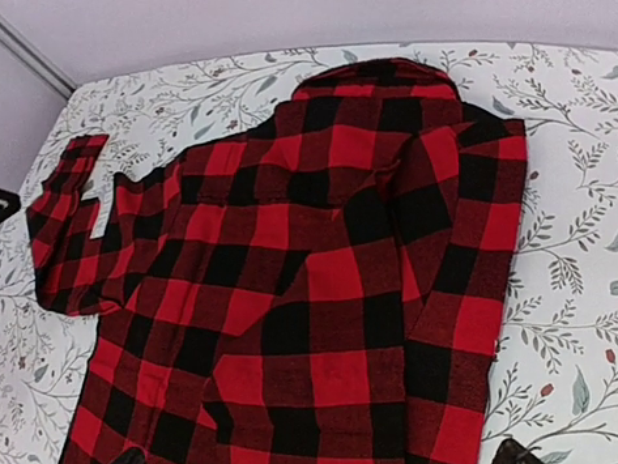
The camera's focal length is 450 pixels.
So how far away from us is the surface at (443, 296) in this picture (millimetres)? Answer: roughly 295 mm
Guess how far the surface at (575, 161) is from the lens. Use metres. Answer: roughly 0.308 m
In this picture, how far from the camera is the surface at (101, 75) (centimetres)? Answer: roughly 69.7 cm
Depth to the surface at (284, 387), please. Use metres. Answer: roughly 0.298 m
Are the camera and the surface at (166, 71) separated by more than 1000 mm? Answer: no
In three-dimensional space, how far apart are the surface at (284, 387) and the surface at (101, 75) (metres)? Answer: roughly 0.656 m
